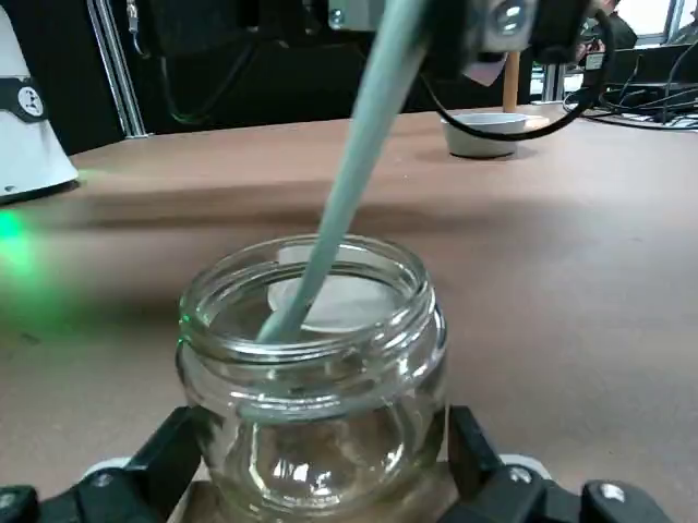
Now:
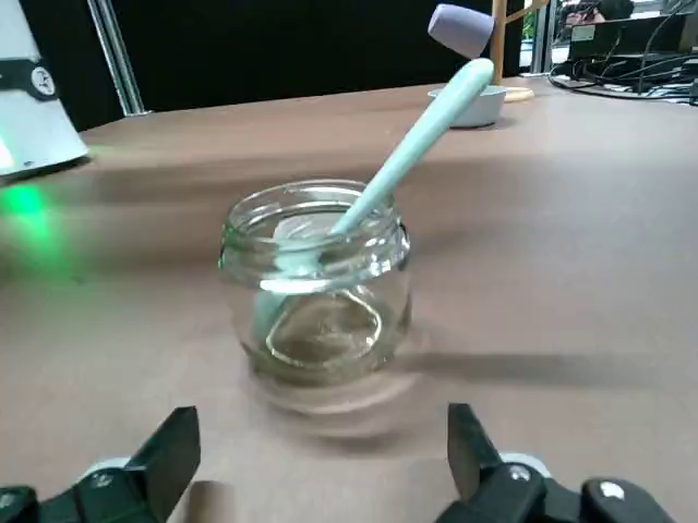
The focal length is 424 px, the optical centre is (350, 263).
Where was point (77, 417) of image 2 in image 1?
out of view
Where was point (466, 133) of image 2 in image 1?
[482, 163]
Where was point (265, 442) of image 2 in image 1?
out of view
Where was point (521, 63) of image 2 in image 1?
[532, 91]
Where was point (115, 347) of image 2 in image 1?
[52, 446]
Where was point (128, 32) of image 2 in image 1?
[131, 53]
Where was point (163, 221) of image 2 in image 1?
[144, 261]
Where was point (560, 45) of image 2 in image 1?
[572, 73]
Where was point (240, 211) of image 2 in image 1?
[218, 281]
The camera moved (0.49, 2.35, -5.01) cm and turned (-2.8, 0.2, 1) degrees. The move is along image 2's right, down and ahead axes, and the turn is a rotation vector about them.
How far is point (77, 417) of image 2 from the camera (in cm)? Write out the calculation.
Same point in image 1: out of view, so can't triangulate
Depth: about 18.0 cm
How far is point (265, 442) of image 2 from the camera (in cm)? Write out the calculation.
Same point in image 1: out of view, so can't triangulate
Depth: about 15.9 cm
